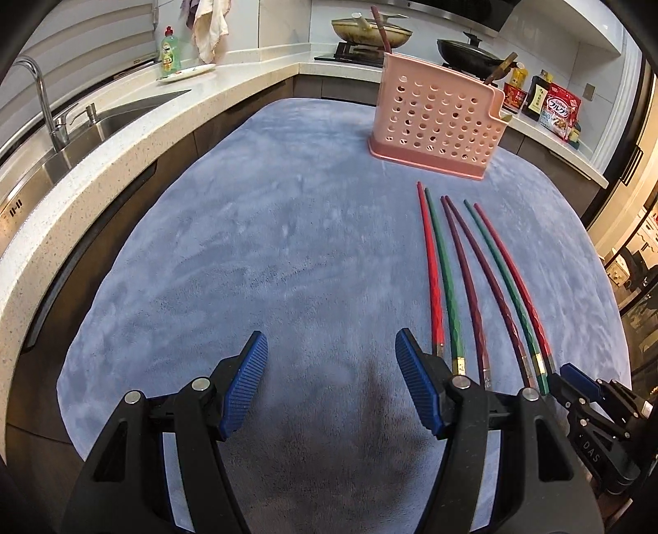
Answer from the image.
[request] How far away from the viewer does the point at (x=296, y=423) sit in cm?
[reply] 12.9 centimetres
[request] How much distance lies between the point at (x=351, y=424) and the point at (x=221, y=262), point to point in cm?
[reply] 15.3 centimetres
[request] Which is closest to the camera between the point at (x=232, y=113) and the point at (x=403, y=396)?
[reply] the point at (x=403, y=396)
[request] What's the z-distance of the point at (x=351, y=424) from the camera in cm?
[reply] 13.1 centimetres
